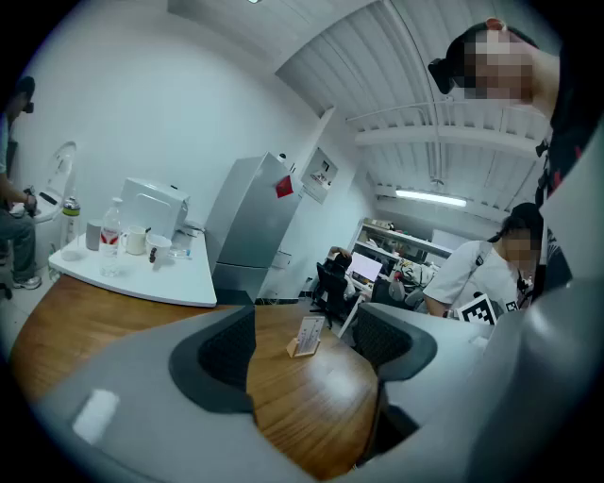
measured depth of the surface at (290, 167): 5.4 ft
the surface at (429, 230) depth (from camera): 9.3 ft
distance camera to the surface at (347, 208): 8.6 ft
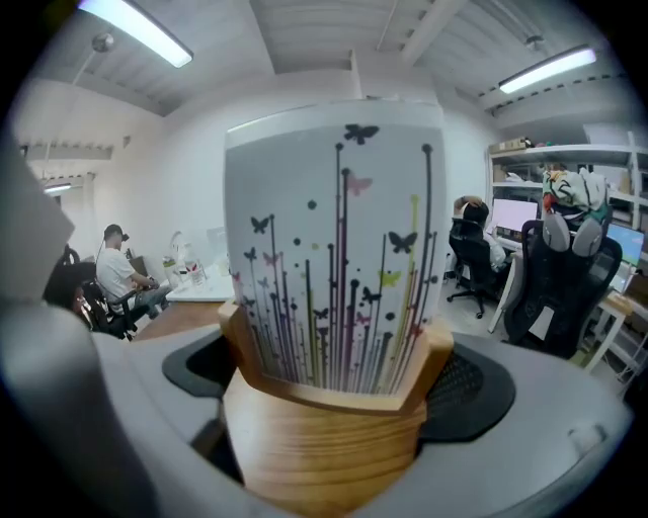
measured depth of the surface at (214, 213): 4.9 ft
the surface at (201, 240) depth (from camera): 5.2 ft
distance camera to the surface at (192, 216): 4.9 ft
